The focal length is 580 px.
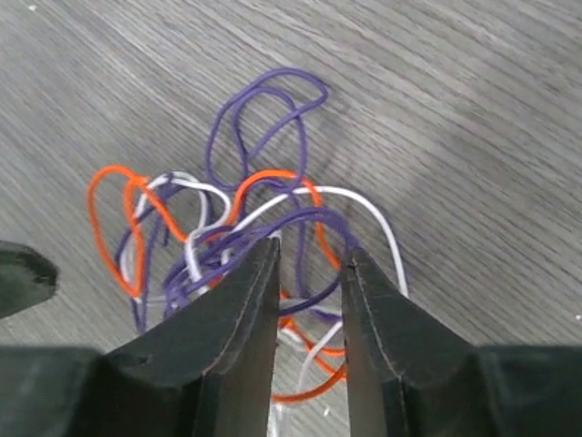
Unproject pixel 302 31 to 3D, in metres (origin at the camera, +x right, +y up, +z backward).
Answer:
(0.004, 0.060, -0.180)

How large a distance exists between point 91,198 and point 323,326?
11.1 centimetres

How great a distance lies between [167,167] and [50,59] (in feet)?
0.26

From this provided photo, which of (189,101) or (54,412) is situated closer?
(54,412)

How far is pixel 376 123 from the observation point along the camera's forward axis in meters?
0.17

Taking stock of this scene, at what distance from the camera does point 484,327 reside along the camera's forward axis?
0.16m

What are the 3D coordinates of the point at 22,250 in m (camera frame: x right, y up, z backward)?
(-0.068, -0.008, -0.148)

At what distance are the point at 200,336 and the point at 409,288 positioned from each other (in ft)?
0.32

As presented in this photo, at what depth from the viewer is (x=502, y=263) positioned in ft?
0.51

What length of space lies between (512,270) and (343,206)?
0.176 ft

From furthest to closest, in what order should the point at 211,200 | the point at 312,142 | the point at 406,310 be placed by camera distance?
the point at 211,200, the point at 312,142, the point at 406,310

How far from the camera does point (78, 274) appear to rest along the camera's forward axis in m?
0.25

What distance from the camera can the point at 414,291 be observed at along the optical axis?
17.1 centimetres

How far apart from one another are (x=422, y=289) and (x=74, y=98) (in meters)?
0.16

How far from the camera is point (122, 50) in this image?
0.722ft

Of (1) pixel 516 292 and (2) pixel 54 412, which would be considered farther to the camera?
(1) pixel 516 292

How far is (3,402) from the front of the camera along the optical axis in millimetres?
34

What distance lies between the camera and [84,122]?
0.769ft

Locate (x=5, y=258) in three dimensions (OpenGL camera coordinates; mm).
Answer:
(-70, -10, -145)

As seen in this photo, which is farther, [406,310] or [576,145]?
[576,145]

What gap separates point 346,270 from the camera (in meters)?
0.12

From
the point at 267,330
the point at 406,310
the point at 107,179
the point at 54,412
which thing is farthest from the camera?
the point at 107,179

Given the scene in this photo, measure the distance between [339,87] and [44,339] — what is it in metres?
0.18
